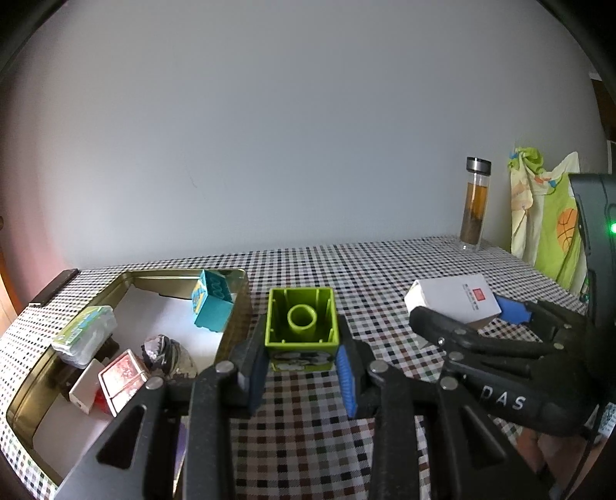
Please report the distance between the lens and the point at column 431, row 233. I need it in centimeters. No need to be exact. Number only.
52
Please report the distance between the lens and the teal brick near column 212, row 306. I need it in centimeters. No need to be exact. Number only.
22
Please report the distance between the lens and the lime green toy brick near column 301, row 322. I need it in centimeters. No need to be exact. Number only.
11
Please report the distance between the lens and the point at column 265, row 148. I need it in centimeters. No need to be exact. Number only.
39
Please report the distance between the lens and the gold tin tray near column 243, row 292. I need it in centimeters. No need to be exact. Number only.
24
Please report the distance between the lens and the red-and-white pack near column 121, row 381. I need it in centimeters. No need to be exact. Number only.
12
